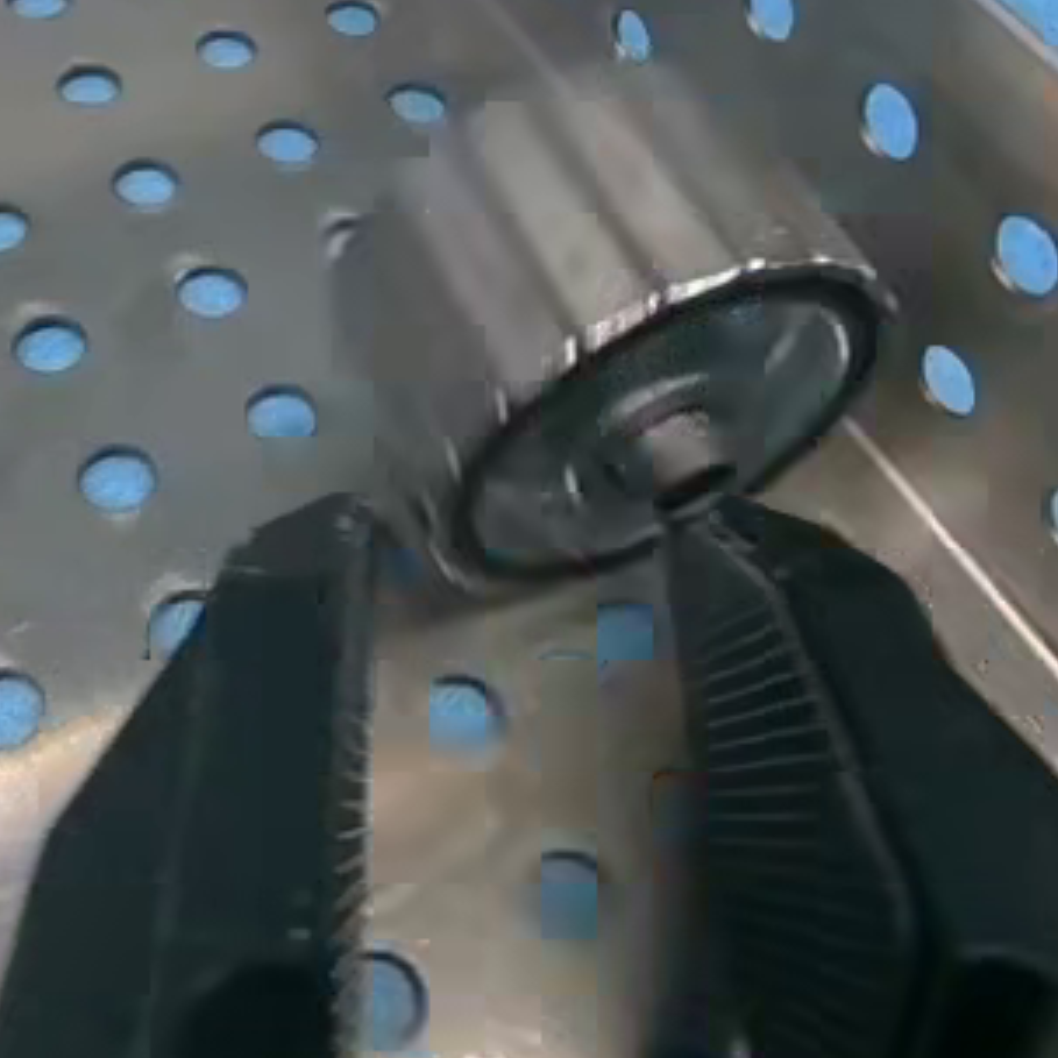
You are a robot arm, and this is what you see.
I'm about to grab the metal roller near (602,312). How wide is it? Report lengths in centimetres. approximately 3.5 centimeters
How far away does the metal roller near (602,312) sit from the point where this was shot? Report lengths in centimetres. approximately 8.7 centimeters
